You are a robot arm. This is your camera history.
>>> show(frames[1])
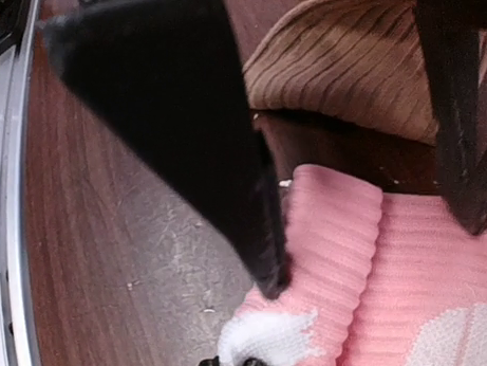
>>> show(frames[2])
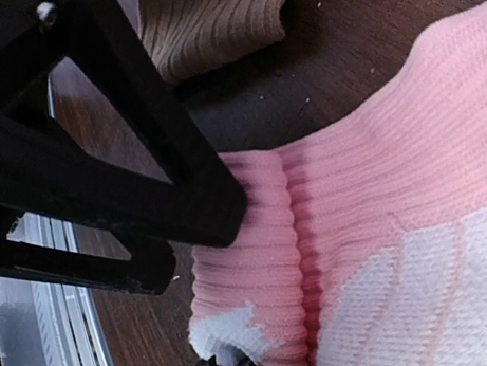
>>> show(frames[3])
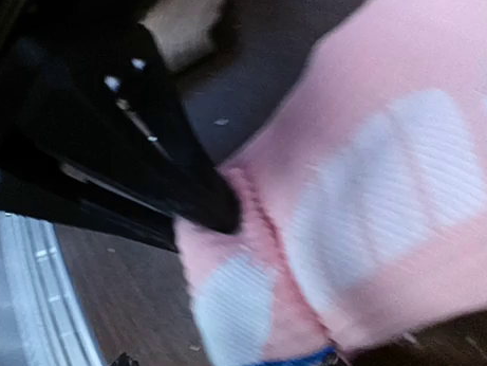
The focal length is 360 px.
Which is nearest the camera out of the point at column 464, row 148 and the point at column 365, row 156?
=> The point at column 464, row 148 is nearer.
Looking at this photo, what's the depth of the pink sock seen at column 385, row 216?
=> 8.5 centimeters.
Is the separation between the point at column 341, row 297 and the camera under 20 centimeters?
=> yes
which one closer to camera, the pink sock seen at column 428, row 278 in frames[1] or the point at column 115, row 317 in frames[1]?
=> The pink sock seen at column 428, row 278 in frames[1].
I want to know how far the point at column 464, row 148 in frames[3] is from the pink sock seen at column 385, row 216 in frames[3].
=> ~2.6 centimeters
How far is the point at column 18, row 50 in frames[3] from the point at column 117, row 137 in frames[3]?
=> Approximately 3.3 centimeters.
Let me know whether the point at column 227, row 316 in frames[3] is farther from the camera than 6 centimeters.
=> yes
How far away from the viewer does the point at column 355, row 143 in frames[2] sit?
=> Around 8.2 centimeters.
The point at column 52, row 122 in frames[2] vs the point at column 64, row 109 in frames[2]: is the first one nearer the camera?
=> yes
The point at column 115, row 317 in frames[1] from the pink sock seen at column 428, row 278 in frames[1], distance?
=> It's about 10.9 centimeters.
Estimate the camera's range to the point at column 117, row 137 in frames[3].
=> Looks like 8.5 centimeters.
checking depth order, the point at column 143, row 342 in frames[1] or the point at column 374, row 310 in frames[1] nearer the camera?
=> The point at column 374, row 310 in frames[1] is in front.
